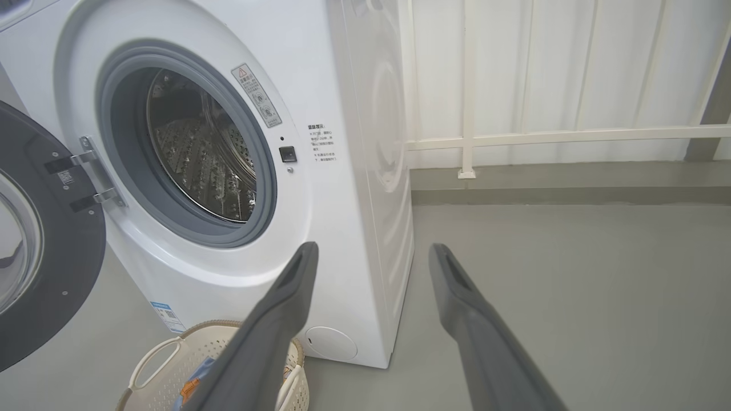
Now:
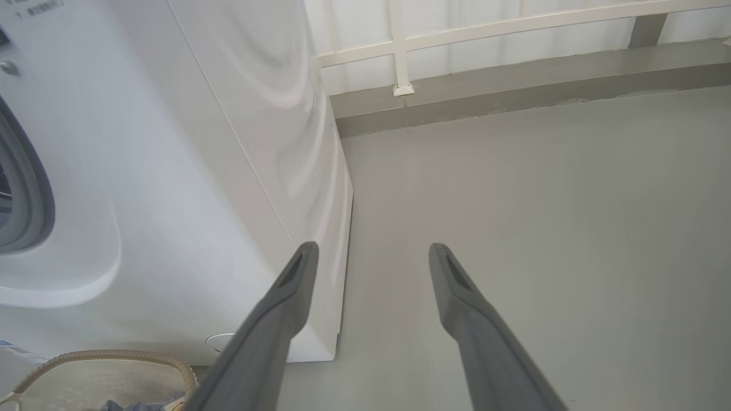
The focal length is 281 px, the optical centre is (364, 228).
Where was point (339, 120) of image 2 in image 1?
[413, 191]
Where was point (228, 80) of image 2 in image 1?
[373, 184]
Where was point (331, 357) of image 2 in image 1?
[385, 367]
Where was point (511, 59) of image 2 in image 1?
[568, 160]
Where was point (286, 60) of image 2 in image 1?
[393, 165]
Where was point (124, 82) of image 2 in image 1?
[343, 188]
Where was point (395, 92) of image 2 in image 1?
[459, 176]
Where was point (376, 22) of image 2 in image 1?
[452, 123]
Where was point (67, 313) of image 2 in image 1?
[232, 292]
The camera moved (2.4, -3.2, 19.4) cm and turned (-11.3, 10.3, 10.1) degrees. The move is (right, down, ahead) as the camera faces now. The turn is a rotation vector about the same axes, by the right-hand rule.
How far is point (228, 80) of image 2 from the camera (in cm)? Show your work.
Match in image 1: (373, 184)
Lens distortion: small
With the camera's turn undone = (373, 184) rotated by (11.3, -10.3, -10.1) degrees = (308, 127)
Shift in x = 308 − 228 = 80 px
Pixels from centre = 308 − 364 = -56 px
Depth = (focal length × move right − pixels from centre × move ahead) ÷ shift = (281 × 2.4 − (-56) × 19.4) ÷ 80 = (674.4 − (-1086.4)) ÷ 80 = 1760.8 ÷ 80 = 22.0 cm
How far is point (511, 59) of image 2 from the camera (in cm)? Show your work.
Match in image 1: (568, 160)
Lens distortion: small
With the camera's turn undone = (568, 160) rotated by (11.3, -10.3, -10.1) degrees = (493, 78)
Shift in y = 78 − 59 = 19 px
Pixels from centre = 78 − 228 = -150 px
Depth = (focal length × move down − pixels from centre × move ahead) ÷ shift = (281 × (-3.2) − (-150) × 19.4) ÷ 19 = (-899.2 − (-2910)) ÷ 19 = 2010.8 ÷ 19 = 105.8 cm
